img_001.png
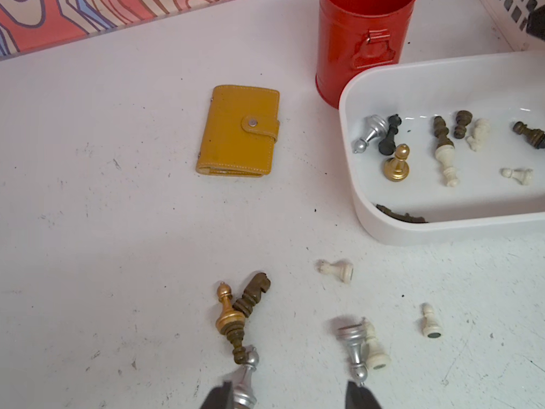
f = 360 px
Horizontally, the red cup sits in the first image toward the right.
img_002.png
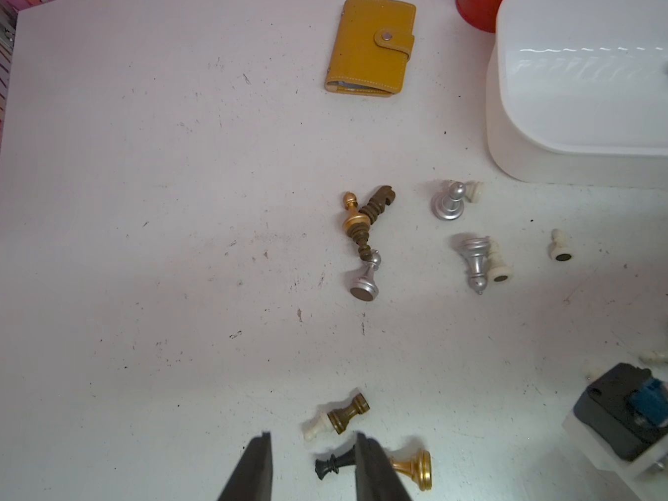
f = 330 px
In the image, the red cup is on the right.
